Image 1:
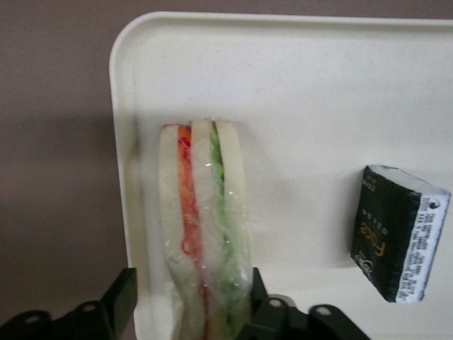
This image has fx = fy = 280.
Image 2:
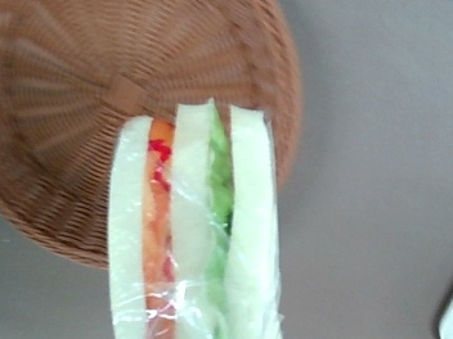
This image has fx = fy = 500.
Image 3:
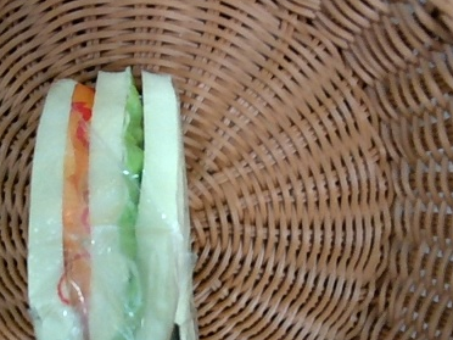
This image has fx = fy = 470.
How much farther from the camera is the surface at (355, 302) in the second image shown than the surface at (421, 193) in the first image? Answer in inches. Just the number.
13.1
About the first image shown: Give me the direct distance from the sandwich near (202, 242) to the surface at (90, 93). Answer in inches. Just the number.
5.0
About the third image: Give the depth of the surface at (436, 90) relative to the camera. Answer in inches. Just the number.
7.0
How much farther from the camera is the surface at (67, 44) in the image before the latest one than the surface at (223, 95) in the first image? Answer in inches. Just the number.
10.4
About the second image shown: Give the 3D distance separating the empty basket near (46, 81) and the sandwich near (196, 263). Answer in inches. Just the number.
14.5
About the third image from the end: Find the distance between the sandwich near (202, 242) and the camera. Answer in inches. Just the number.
5.2
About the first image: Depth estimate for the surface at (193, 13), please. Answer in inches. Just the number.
6.4
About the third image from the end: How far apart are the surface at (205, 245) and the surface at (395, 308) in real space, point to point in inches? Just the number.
8.0
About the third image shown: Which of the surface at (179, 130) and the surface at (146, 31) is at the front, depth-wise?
surface at (179, 130)
